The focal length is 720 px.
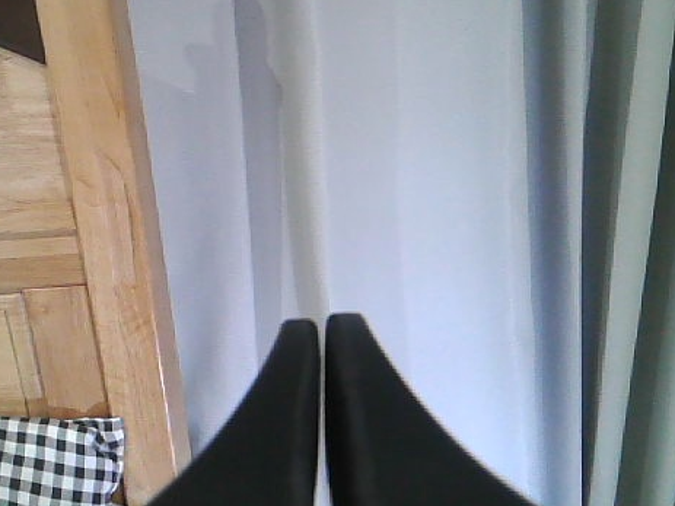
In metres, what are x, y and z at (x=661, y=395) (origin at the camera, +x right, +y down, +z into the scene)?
(0.436, 0.190, 1.017)

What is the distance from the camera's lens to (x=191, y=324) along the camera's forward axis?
33.78 inches

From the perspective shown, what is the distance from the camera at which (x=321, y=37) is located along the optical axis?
2.379 feet

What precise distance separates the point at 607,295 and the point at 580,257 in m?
0.071

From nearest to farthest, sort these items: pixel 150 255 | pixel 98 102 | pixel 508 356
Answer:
pixel 98 102
pixel 150 255
pixel 508 356

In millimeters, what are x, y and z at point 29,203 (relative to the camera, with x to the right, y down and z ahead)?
(-291, -47, 681)

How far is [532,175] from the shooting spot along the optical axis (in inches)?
34.08

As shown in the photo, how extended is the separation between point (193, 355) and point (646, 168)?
585 millimetres

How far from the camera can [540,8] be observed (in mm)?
800

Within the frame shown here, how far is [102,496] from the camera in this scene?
0.752m

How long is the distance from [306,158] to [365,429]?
0.657m

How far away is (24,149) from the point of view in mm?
661

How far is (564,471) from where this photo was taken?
103.3 centimetres

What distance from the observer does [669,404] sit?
3.306ft

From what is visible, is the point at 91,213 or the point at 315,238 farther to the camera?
the point at 315,238

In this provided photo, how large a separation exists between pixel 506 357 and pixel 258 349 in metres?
0.288

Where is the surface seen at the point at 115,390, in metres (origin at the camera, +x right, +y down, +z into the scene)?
(-0.224, 0.138, 0.747)

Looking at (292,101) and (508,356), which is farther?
(508,356)

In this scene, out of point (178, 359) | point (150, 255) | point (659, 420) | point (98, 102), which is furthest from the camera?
point (659, 420)

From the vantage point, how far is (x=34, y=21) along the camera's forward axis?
617 mm

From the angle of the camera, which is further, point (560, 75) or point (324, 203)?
point (560, 75)

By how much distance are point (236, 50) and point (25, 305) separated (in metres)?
0.340

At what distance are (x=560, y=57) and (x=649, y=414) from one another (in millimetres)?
527
